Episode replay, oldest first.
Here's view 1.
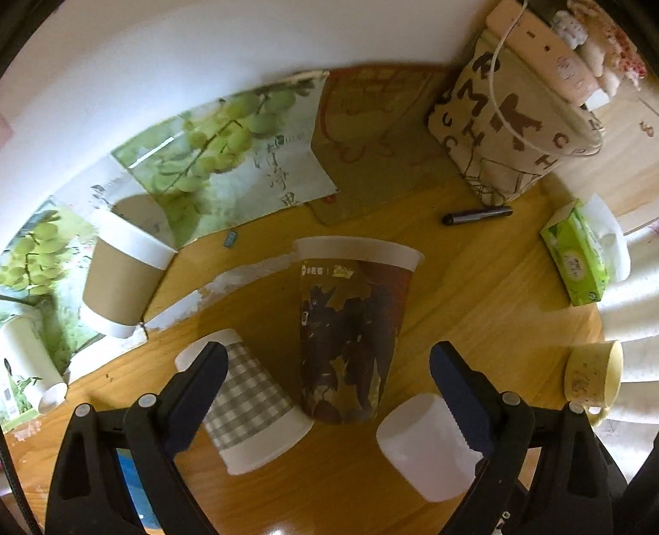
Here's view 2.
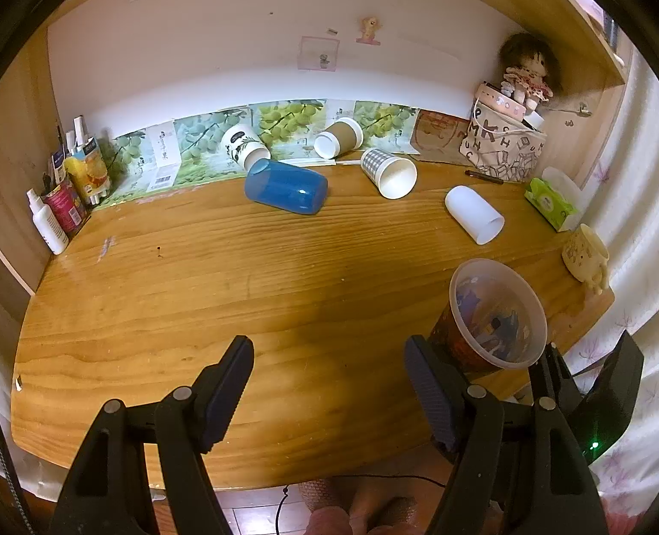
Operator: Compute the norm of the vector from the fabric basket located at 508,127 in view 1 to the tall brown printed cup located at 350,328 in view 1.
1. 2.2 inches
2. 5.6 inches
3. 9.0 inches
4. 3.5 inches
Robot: 3
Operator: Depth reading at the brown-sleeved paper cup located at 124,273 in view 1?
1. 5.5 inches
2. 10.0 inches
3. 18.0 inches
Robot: 1
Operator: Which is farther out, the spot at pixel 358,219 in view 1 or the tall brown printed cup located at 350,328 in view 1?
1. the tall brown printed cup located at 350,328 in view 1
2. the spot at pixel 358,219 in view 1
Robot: 2
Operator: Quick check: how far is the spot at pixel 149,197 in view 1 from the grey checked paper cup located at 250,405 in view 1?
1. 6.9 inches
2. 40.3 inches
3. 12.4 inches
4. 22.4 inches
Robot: 1
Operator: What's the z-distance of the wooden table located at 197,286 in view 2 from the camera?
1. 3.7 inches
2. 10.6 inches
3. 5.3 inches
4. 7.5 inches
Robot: 2
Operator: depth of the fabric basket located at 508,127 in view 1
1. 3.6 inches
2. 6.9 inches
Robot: 2
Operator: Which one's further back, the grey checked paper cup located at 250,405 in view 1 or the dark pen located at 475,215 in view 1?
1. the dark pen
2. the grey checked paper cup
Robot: 1
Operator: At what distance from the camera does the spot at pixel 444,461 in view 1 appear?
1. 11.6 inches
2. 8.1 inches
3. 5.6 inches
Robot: 3
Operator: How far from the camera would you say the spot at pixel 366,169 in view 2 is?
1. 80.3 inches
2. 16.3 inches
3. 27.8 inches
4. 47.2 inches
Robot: 2
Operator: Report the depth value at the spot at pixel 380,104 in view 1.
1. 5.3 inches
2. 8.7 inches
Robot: 2
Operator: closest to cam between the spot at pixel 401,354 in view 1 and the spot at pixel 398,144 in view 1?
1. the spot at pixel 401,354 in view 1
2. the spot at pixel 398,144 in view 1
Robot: 1
